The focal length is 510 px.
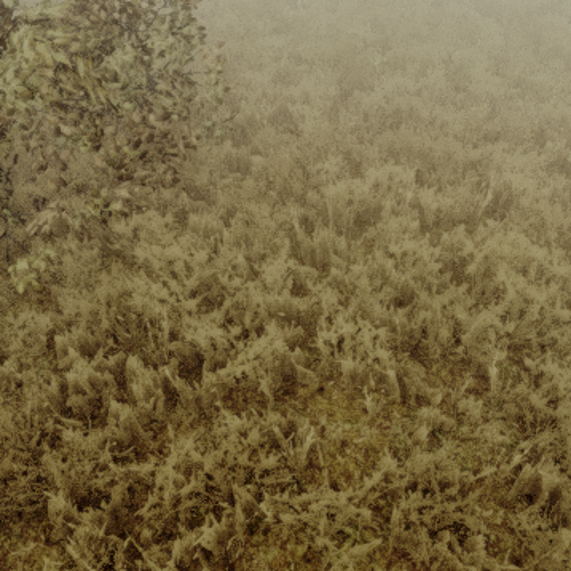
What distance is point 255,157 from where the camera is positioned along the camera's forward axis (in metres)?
6.01

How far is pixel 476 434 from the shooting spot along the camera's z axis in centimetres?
367

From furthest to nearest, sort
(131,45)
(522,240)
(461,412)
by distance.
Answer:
(131,45) > (522,240) > (461,412)

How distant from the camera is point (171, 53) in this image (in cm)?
559

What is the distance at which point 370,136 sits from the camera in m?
6.90

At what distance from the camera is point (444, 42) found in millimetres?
8292

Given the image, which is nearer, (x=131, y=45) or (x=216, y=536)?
(x=216, y=536)

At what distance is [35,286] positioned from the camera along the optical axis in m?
4.60

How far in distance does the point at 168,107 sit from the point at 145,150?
0.62 metres

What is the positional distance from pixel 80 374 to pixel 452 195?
13.5 feet

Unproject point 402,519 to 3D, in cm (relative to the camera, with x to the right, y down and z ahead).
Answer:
(73, 143, 312)

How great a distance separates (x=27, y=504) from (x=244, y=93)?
5397mm

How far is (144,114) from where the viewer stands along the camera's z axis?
525 cm

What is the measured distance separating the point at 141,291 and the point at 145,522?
1653mm

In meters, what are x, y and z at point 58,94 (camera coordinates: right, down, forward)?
(-1.72, -1.46, 4.04)

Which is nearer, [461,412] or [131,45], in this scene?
[461,412]

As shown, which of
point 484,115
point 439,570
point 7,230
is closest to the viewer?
point 439,570

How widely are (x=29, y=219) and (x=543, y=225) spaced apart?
5.22 m

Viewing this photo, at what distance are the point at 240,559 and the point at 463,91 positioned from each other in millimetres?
7470

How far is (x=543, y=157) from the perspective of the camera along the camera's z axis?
549 centimetres

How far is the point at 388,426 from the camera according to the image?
12.4ft

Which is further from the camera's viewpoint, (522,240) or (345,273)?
(345,273)

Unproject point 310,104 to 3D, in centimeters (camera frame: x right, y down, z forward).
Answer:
(34, -237, 660)
